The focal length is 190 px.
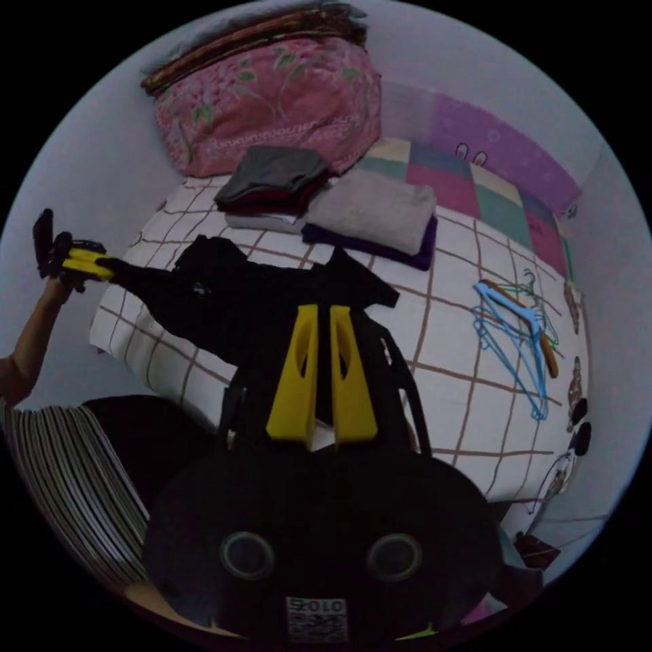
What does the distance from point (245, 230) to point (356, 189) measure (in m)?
0.394

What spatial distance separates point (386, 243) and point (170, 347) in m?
0.697

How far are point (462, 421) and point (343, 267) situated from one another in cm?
49.8

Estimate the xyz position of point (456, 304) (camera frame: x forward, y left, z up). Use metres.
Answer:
(0.456, -0.360, 0.078)

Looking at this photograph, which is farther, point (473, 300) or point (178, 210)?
point (178, 210)

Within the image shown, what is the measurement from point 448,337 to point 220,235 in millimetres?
808

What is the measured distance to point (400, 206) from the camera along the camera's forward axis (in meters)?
0.430

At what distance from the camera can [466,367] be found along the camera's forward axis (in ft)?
1.336

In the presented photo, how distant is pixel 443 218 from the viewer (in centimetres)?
55.7

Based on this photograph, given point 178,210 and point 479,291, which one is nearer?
point 479,291

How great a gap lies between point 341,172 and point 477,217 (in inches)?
23.19

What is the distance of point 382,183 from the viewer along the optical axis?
44.9 centimetres

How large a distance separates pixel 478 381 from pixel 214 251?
84.5 centimetres

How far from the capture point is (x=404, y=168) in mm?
644

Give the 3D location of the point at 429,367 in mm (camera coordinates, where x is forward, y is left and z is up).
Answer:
(415, -246, -84)

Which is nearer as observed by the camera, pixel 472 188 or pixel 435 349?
pixel 435 349

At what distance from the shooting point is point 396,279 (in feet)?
1.604

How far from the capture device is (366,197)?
445mm

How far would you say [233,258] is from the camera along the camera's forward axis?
19.93 inches

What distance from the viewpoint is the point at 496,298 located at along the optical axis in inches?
17.08

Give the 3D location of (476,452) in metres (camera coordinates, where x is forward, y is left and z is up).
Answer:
(0.339, -0.383, -0.307)
